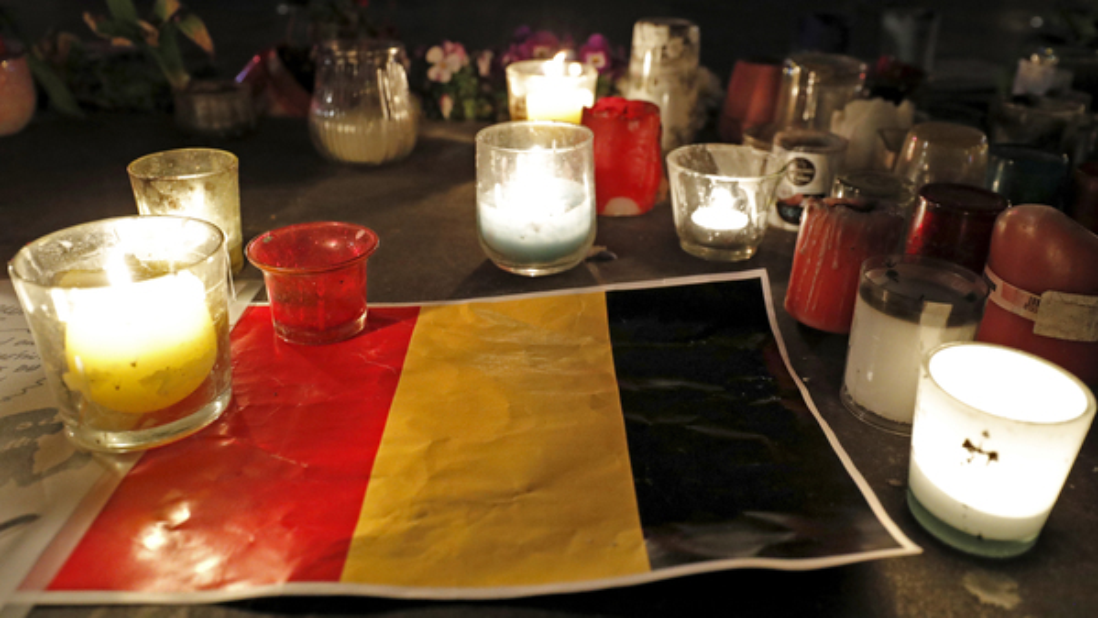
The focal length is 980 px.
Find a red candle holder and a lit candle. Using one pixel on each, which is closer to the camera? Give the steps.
Red candle holder: pixel (836, 257), depth ≈ 49.2 cm
Lit candle: pixel (992, 444), depth ≈ 34.1 cm
Comparison: 34.1 < 49.2
Closer: lit candle
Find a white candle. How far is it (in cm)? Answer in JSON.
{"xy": [904, 331], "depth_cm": 41.3}
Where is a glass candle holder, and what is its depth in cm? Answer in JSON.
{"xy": [131, 327], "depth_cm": 38.2}
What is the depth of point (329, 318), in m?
0.488
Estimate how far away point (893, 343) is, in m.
0.417
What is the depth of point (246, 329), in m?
0.500
